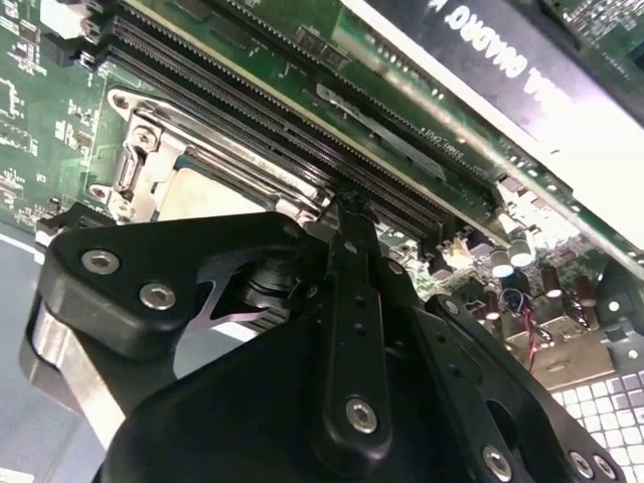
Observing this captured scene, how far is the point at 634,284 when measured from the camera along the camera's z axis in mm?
156

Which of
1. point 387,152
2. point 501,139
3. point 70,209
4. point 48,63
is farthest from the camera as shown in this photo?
point 70,209

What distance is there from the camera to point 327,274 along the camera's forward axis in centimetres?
10.6

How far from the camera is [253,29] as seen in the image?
112 millimetres

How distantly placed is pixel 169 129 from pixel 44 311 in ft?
0.297

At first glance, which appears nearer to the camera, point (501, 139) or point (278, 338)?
point (501, 139)

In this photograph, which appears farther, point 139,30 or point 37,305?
point 139,30

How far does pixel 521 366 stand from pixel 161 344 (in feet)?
0.286

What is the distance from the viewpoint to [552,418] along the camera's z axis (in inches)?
3.29

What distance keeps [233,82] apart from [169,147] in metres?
0.037

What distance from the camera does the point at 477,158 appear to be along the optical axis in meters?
0.137

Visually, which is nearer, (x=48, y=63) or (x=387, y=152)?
(x=387, y=152)

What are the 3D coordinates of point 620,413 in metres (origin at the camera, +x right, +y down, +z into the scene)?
(0.115, 0.066, 0.151)

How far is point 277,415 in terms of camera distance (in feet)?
0.209

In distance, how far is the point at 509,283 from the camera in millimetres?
175

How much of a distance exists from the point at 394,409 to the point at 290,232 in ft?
0.188

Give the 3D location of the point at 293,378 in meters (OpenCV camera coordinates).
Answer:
(-0.005, 0.025, 0.072)

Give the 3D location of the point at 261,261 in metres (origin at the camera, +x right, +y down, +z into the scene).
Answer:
(-0.016, 0.006, 0.106)

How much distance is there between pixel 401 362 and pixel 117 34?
4.85 inches

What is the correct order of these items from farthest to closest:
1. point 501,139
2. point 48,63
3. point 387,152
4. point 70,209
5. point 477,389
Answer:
point 70,209, point 48,63, point 387,152, point 477,389, point 501,139

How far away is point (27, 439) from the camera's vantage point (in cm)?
17.3

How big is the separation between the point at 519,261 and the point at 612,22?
8.7cm

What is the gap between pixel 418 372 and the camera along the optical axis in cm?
8.3
